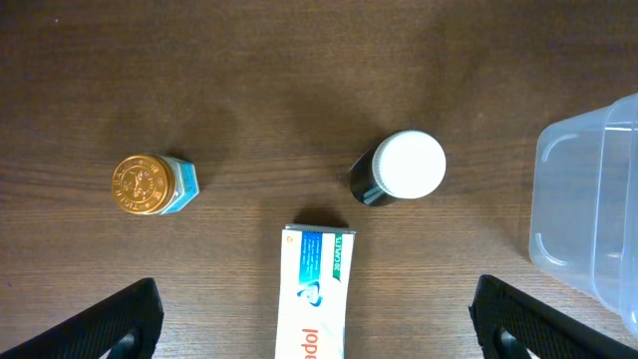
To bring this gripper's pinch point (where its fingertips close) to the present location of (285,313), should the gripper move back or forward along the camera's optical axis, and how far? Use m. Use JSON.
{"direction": "forward", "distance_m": 0.126}

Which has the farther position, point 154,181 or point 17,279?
point 17,279

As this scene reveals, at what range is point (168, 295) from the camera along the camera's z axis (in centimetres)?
25.9

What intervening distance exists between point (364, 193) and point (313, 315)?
9.4 centimetres

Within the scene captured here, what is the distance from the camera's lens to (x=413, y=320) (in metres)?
0.250

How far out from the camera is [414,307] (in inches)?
9.85

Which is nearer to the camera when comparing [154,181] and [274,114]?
[154,181]

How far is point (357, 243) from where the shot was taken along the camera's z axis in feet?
0.827

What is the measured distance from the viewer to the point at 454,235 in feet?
0.816

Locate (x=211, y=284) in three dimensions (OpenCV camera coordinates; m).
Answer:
(-0.086, 0.083, 0.257)

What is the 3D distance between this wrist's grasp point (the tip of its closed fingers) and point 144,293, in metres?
0.048

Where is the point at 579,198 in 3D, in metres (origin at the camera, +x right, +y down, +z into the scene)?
(0.167, 0.012, 0.206)

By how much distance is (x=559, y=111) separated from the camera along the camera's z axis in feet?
0.804

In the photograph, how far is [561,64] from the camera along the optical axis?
0.245 meters

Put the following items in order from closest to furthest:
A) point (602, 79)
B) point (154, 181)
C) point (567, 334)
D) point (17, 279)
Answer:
1. point (567, 334)
2. point (154, 181)
3. point (602, 79)
4. point (17, 279)

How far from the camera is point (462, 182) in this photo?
0.815 ft

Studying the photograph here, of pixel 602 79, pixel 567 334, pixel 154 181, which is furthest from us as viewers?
pixel 602 79

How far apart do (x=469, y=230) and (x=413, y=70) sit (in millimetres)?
131

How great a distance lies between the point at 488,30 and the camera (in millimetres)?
247

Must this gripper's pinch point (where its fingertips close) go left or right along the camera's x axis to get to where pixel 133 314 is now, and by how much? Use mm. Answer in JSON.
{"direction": "left", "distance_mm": 47}

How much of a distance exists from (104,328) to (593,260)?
0.240 m

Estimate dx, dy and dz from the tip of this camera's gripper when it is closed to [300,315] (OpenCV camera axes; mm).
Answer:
(-12, 59, 126)

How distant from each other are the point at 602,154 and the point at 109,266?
1.157 ft

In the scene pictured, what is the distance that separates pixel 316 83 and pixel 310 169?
67 millimetres

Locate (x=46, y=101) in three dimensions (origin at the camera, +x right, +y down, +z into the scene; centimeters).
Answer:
(-22.5, -6.5, 26.4)

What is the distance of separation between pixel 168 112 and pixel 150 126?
0.063ft

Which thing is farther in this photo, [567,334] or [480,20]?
[480,20]
